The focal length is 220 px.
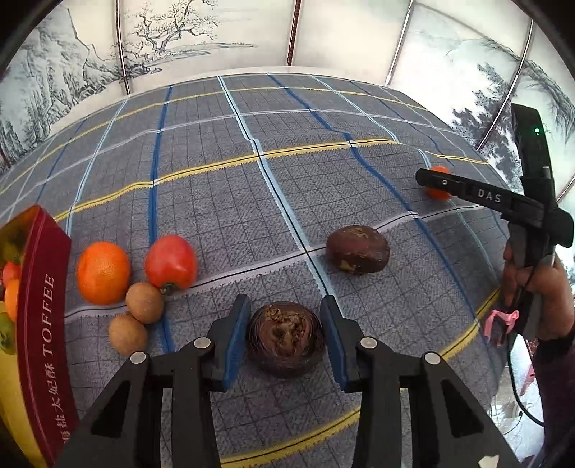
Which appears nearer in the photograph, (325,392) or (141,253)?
(325,392)

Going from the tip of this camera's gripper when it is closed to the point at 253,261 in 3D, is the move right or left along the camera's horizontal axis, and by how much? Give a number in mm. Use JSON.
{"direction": "left", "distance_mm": 21}

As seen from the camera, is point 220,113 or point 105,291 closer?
point 105,291

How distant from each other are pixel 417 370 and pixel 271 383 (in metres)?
0.077

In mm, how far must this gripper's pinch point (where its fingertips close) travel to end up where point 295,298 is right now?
7

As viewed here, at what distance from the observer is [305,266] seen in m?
0.145

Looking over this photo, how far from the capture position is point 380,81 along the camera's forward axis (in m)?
0.696

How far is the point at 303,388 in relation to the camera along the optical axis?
104 mm

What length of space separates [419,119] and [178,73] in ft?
2.065

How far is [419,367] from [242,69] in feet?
1.948

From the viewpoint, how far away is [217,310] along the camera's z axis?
122mm

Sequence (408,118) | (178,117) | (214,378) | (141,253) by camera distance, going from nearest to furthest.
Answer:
(214,378) < (141,253) < (178,117) < (408,118)

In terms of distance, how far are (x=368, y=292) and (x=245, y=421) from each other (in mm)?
111

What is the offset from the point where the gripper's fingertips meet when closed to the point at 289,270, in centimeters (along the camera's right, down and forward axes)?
(0.2, -1.8, 1.1)

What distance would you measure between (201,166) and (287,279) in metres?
0.131

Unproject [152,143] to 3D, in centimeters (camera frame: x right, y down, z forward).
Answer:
(-15.6, -11.8, 20.5)

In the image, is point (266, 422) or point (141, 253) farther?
point (141, 253)

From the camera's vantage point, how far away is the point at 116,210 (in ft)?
0.493

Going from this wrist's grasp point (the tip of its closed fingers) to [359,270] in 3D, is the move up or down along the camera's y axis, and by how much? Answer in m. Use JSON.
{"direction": "up", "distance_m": 0.019}

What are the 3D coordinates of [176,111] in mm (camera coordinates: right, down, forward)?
(-158, -193, 251)

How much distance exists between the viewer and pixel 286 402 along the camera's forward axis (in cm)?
9.8

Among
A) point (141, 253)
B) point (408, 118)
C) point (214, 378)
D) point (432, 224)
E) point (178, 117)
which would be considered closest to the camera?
point (214, 378)

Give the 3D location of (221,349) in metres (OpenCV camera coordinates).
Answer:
(-0.024, 0.040, 0.075)

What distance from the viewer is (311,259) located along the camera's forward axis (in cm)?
14.8

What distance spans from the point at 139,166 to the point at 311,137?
0.190 meters

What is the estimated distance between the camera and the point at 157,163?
185 millimetres

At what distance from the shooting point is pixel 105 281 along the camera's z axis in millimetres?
95
